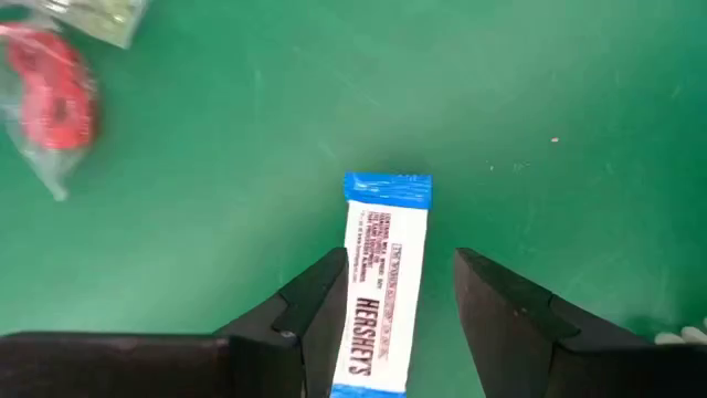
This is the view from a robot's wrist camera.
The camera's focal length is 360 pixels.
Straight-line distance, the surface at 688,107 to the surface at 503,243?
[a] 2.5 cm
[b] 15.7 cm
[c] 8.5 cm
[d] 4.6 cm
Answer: c
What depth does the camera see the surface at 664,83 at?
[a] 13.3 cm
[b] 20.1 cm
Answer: a
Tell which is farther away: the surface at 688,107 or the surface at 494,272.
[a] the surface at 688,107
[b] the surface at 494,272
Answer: a
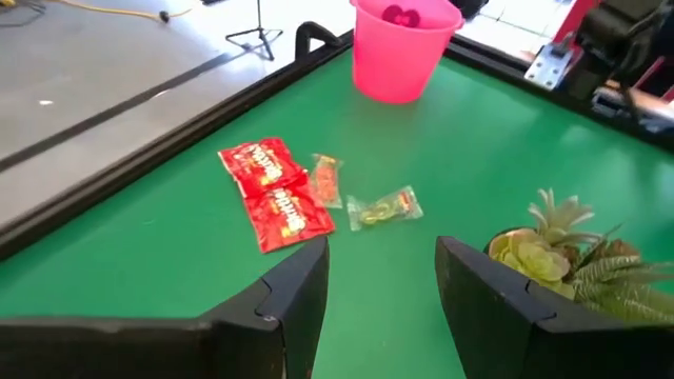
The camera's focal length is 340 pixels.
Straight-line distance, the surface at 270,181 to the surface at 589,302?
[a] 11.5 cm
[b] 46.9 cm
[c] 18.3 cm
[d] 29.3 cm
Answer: d
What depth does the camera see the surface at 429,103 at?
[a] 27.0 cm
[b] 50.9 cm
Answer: b
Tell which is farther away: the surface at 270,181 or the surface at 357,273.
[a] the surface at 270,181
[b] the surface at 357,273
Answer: a
